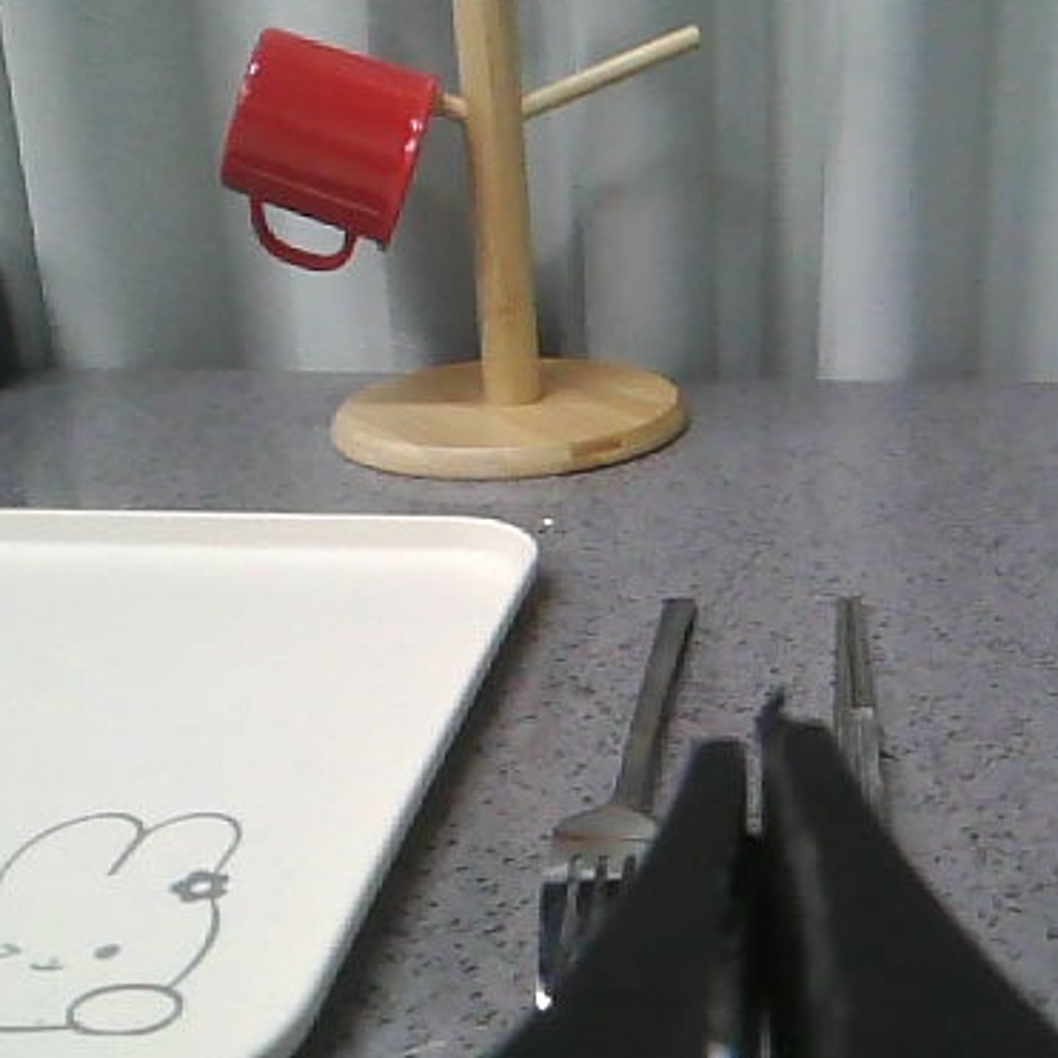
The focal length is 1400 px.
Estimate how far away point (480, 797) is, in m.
0.333
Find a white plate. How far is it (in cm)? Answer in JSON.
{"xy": [141, 742], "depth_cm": 35.5}
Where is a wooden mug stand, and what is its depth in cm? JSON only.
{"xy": [509, 414], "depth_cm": 58.9}
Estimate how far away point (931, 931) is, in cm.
8.2
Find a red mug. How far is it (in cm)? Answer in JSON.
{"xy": [332, 121], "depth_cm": 52.3}
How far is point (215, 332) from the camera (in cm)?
72.3
